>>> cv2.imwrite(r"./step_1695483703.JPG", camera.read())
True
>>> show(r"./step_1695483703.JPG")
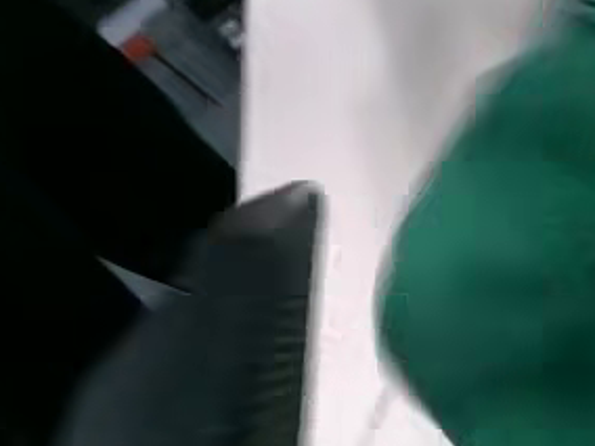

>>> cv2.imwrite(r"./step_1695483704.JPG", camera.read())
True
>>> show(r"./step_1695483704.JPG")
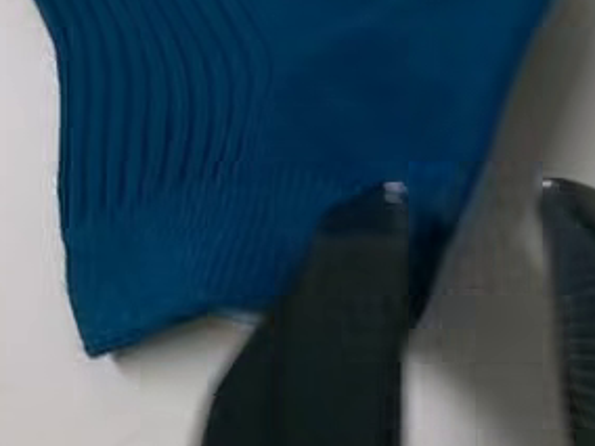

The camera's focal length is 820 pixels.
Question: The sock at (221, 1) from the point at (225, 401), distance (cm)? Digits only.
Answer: 9.0

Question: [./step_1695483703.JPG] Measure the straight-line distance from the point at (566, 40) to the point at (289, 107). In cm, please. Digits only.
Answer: 12.5

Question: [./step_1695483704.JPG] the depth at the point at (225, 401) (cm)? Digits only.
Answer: 7.1

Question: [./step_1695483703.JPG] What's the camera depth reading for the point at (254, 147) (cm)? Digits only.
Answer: 27.8

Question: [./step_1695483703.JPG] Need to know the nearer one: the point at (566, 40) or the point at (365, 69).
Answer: point at (566, 40)

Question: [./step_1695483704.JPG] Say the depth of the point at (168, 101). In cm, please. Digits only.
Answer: 14.1

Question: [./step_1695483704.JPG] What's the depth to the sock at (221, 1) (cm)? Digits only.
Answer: 14.3

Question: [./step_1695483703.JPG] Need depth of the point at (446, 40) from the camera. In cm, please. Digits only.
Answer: 24.2

